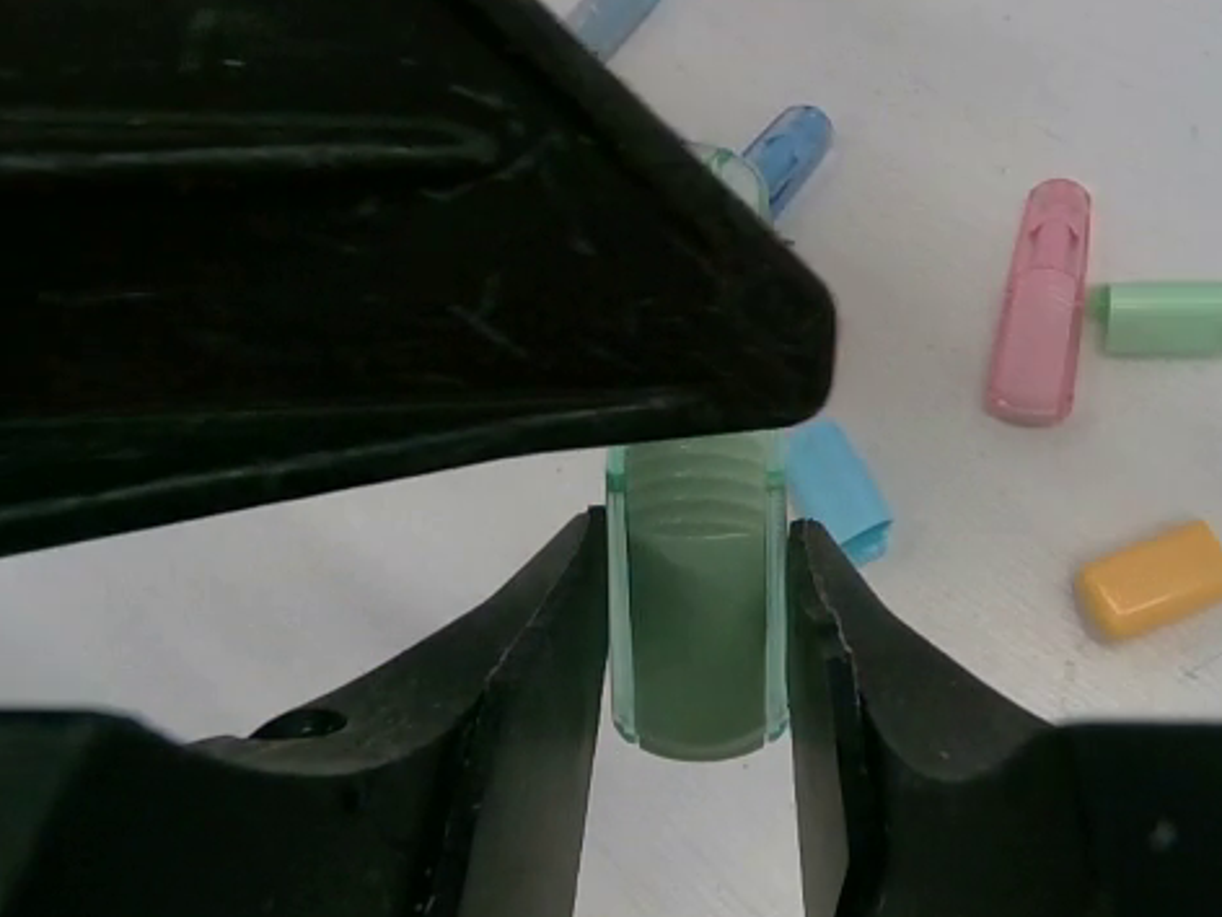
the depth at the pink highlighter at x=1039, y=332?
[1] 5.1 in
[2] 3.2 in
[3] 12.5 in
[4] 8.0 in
[3] 12.5 in
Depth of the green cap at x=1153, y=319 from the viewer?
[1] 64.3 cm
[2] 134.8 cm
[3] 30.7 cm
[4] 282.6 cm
[3] 30.7 cm
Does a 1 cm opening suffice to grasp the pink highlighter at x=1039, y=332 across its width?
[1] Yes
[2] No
[2] No
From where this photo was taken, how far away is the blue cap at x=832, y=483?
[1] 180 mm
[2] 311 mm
[2] 311 mm
